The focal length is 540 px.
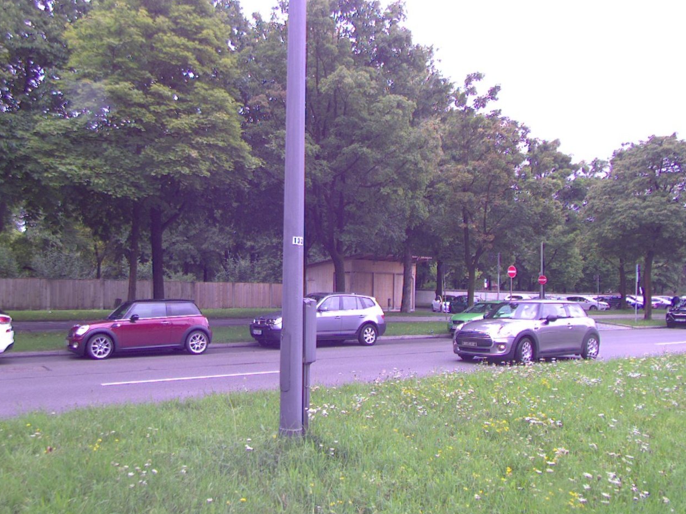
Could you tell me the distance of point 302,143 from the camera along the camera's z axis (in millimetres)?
4027

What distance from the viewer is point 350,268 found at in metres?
36.8

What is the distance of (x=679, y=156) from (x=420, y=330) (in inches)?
858

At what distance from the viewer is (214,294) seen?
37.1 metres

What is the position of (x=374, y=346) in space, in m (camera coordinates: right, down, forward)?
(0.85, 2.41, 15.18)

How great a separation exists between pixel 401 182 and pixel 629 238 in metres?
21.9

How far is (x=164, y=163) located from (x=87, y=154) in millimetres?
2333

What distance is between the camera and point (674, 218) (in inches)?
1281

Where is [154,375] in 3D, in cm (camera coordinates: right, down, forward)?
(-326, 195, 892)

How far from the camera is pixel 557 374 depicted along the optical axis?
793cm

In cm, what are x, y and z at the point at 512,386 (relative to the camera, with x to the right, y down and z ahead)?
(213, 159, 709)

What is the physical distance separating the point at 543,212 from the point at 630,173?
1847 centimetres

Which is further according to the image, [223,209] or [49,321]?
[223,209]

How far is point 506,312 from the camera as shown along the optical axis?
1304cm

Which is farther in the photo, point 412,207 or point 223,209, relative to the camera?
point 223,209

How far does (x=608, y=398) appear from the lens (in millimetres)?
6502

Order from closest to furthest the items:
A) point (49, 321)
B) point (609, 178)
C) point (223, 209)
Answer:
point (49, 321) → point (223, 209) → point (609, 178)

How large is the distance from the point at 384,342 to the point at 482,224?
1387 centimetres

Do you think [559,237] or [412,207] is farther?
[559,237]

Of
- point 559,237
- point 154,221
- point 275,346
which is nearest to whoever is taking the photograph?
point 275,346

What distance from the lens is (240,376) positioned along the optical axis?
9.12 m

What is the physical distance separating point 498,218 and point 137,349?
17624 mm

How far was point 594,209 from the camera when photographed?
3585 cm
